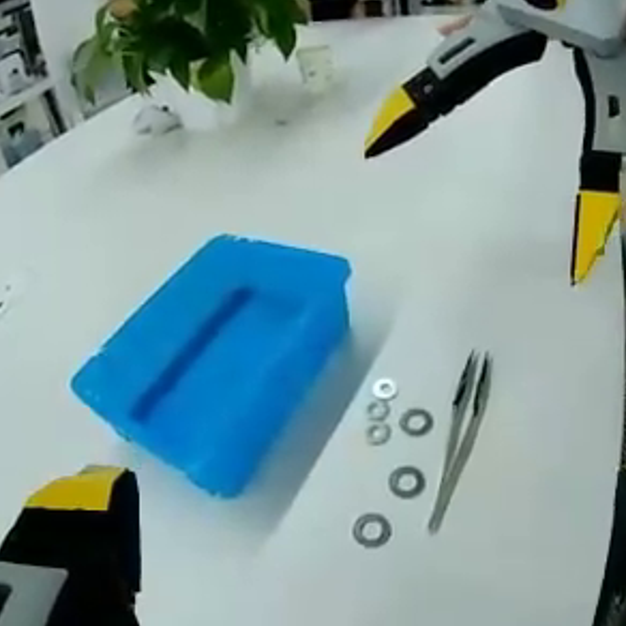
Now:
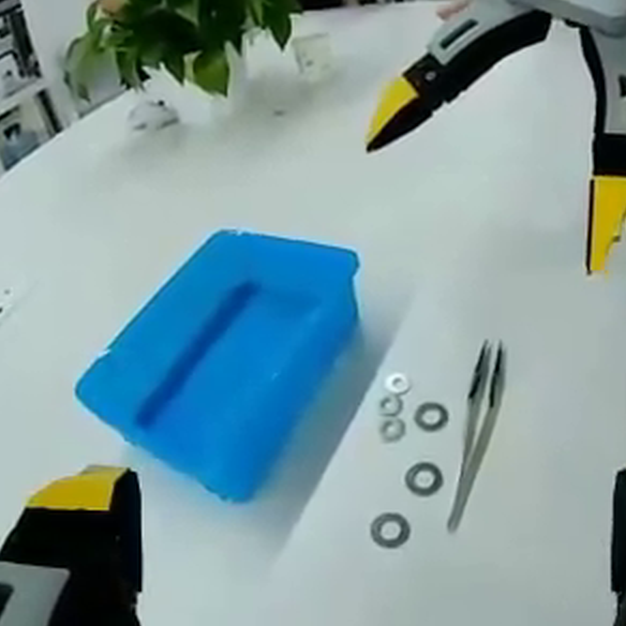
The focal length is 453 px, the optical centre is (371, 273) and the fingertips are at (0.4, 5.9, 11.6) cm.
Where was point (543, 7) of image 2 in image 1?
[539, 28]
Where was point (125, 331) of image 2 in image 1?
[121, 329]
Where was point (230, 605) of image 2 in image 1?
[216, 598]
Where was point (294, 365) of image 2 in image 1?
[286, 367]
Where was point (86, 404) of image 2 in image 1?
[81, 398]
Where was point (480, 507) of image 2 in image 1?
[462, 511]
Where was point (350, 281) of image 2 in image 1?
[342, 289]
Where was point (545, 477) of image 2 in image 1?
[526, 484]
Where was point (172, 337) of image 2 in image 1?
[168, 337]
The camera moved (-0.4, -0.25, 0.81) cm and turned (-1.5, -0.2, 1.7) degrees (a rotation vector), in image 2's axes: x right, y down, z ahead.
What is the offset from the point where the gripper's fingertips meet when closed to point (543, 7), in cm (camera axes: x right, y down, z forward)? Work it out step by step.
In image 1: (539, 28)
Lens distortion: too large to triangulate
Estimated depth ≈ 19.8 cm
Right of the camera ≈ 9.2 cm
Down from the camera ≈ -14.1 cm
From the fingertips = (right, down, depth) − fingertips = (9.2, -14.1, 19.8) − (0.4, 5.9, 11.6) = (8.8, -20.0, 8.2) cm
Is that point where the fingertips would close? no
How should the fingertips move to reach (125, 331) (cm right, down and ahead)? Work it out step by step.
In image 1: (121, 329)
Lens distortion: too large to triangulate
Estimated depth ≈ 25.8 cm
Right of the camera ≈ -15.7 cm
Down from the camera ≈ 3.7 cm
From the fingertips = (right, down, depth) − fingertips = (-15.7, 3.7, 25.8) − (0.4, 5.9, 11.6) = (-16.1, -2.2, 14.2) cm
Is that point where the fingertips would close? no
